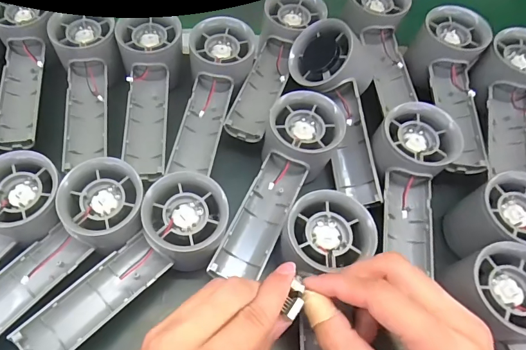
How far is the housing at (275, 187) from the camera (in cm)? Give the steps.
Opposite edges: (318, 92), (225, 278)
Real span: about 16.2 cm
Span in the image = sqrt((318 - 225)^2 + (278 - 92)^2) = 208 px
Focal length: about 370 px
Distance from the camera = focal length * real span / span in the image = 370 * 16.2 / 208 = 28.8 cm
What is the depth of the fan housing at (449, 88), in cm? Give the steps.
Opposite edges: (455, 5), (448, 170)
Real span: about 14.3 cm
Span in the image = sqrt((455 - 448)^2 + (170 - 5)^2) = 165 px
Distance from the camera = focal length * real span / span in the image = 370 * 14.3 / 165 = 32.1 cm
